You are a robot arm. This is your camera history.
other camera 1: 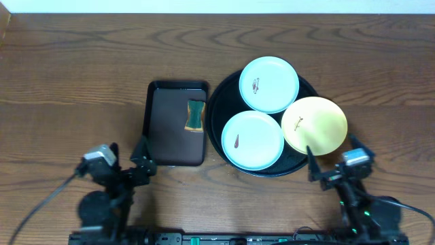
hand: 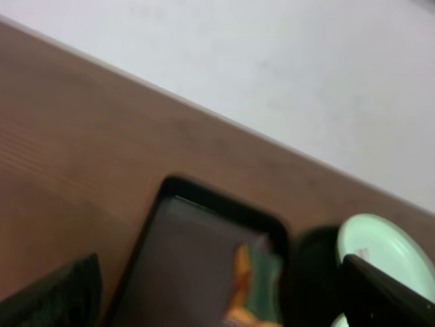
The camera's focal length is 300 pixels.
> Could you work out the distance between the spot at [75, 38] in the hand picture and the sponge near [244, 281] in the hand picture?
~22.0 inches
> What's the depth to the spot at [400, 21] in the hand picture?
~20.8 inches
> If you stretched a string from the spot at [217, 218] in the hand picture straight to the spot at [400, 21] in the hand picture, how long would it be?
~19.1 inches
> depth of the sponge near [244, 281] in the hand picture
~13.5 inches
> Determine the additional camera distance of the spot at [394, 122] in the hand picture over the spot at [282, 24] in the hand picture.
~4.1 inches
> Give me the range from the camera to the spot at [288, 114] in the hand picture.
~25.5 inches
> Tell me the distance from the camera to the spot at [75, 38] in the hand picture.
~23.2 inches
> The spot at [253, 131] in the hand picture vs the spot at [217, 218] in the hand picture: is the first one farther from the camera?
yep
